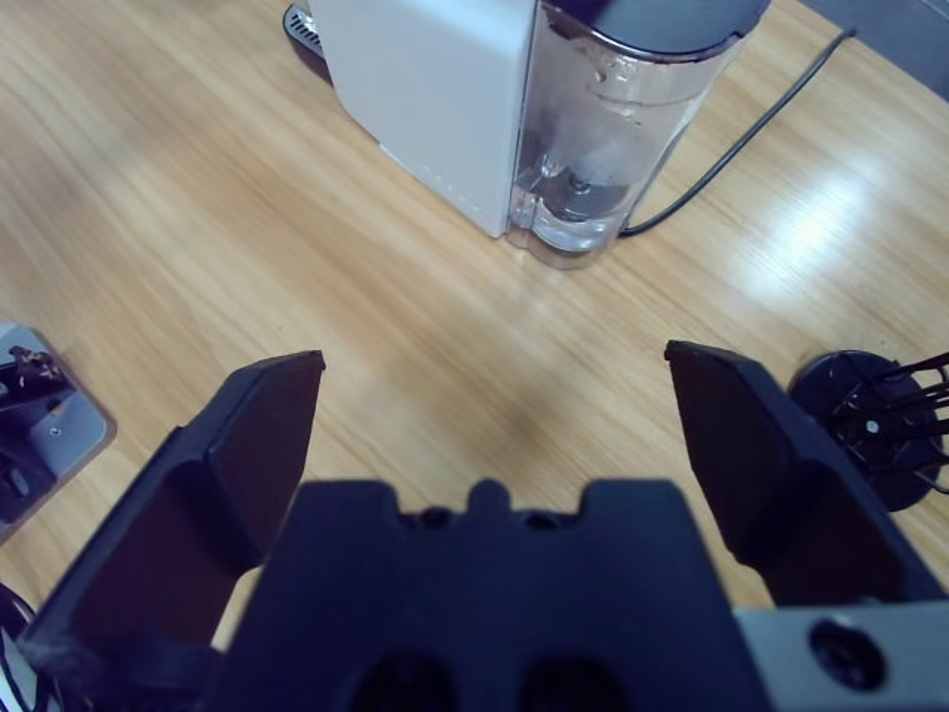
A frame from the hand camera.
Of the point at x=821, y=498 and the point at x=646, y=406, the point at x=646, y=406 is lower.
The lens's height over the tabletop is 0.288 m.
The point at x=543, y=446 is 0.000 m above the tabletop.
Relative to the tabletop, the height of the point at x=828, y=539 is 0.217 m.
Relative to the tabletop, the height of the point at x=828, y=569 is 0.216 m.
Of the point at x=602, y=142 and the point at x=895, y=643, the point at x=895, y=643 is higher.
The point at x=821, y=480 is 0.218 m above the tabletop.
